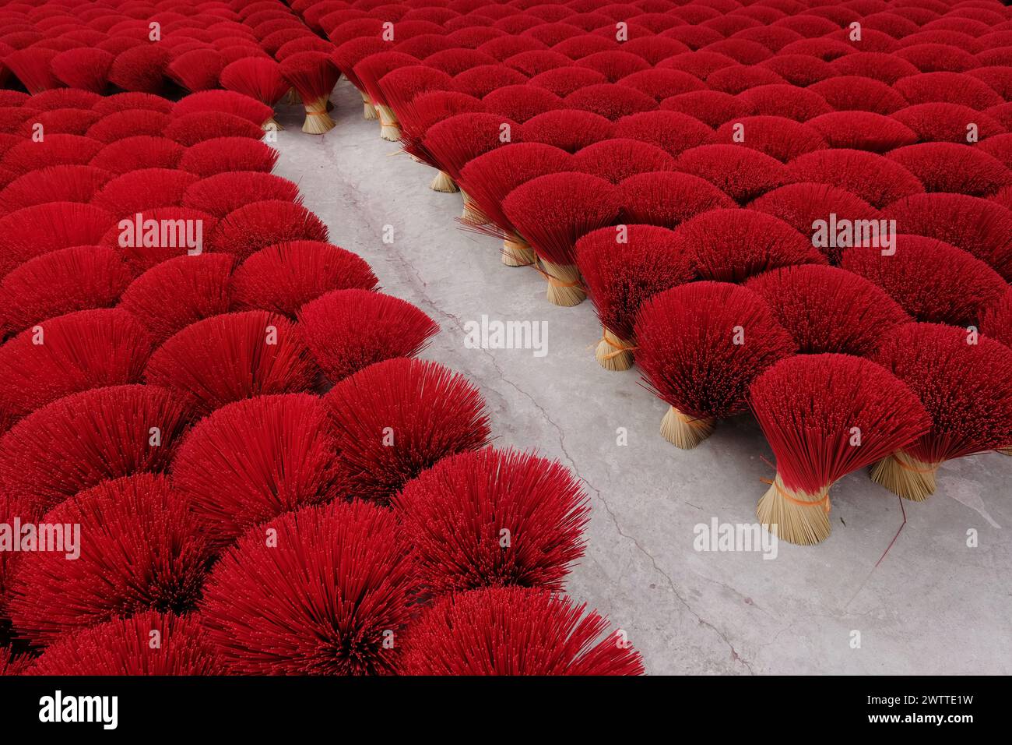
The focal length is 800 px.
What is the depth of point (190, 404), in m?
1.615
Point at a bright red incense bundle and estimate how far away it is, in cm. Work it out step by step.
Pixel: (516, 637)
Endpoints: (409, 633), (637, 654)
Size in pixels = √((637 - 409)² + (654 - 633)²) = 229 px
Real size ≈ 34.5 cm
Distance from the camera = focal length × real size / size in pixels = 800 × 34.5 / 229 = 120.5 cm
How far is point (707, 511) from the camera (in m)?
1.680
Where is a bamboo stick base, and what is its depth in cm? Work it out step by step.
Pixel: (795, 514)
Endpoints: (759, 499), (829, 528)
Size in pixels = √((829 - 759)² + (528 - 499)²) = 76 px
Real size ≈ 15.0 cm
Distance from the camera = focal length × real size / size in pixels = 800 × 15.0 / 76 = 157.9 cm
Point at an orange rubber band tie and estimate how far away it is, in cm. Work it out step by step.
Pixel: (799, 501)
Endpoints: (759, 479), (832, 506)
Size in pixels = √((832 - 759)² + (506 - 479)²) = 78 px
Real size ≈ 15.3 cm
Distance from the camera = focal length × real size / size in pixels = 800 × 15.3 / 78 = 156.9 cm
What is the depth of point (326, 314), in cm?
177.9
